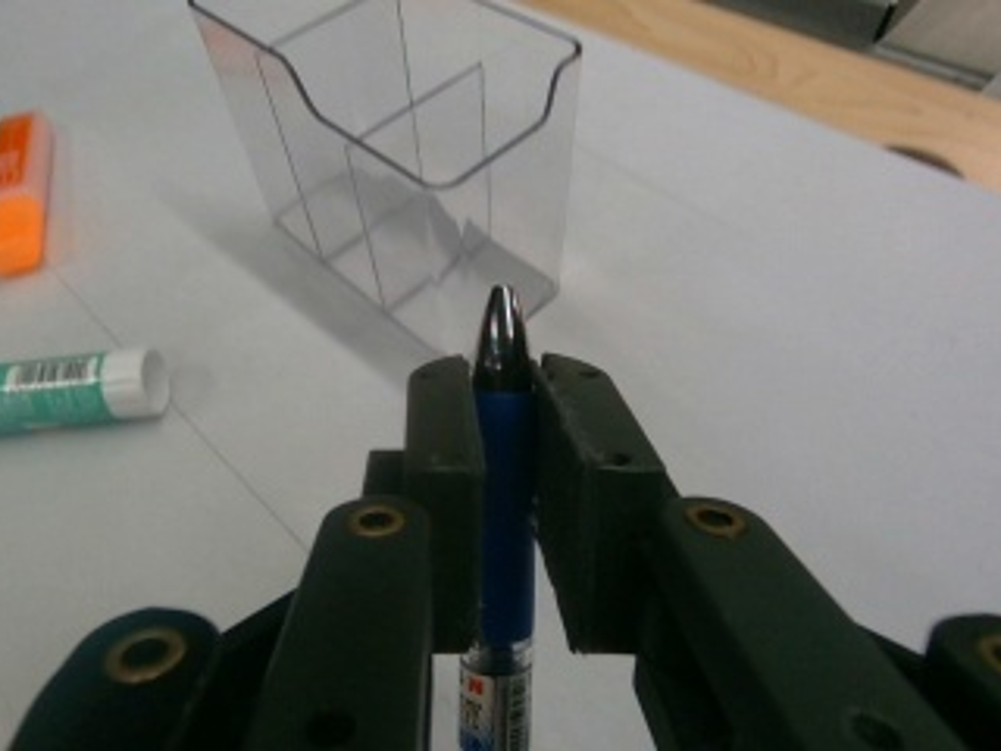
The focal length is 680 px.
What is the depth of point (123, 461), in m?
0.244
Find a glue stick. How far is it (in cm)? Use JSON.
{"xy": [76, 389], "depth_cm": 23.7}
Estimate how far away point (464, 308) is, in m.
0.237
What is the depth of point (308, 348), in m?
0.267
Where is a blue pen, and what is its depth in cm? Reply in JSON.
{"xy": [495, 661], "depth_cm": 11.0}
